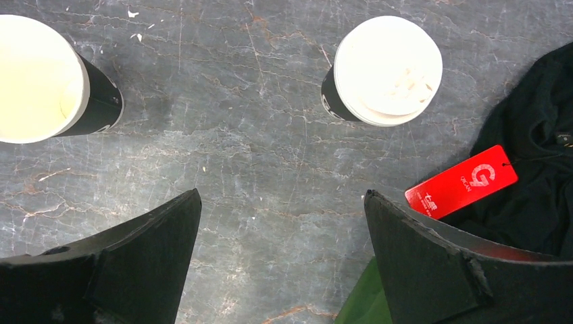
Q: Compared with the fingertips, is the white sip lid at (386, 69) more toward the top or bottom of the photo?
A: top
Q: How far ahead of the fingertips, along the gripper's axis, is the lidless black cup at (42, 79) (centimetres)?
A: 14.1
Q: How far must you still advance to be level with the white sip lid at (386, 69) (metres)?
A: 0.122
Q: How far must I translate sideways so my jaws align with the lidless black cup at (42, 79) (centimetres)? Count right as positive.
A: -21.6
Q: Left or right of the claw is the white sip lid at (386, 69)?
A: right
